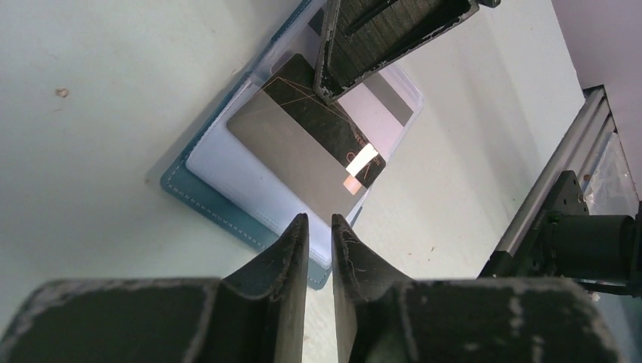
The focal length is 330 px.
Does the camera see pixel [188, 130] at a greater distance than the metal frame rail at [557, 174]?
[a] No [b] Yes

a

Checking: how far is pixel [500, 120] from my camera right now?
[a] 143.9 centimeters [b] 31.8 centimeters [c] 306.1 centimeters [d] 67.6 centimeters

b

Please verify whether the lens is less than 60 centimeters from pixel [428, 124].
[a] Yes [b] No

a

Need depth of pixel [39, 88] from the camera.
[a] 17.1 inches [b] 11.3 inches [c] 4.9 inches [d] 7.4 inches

c

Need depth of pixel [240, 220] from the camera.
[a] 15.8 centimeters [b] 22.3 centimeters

a

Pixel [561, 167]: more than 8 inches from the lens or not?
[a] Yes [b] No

a

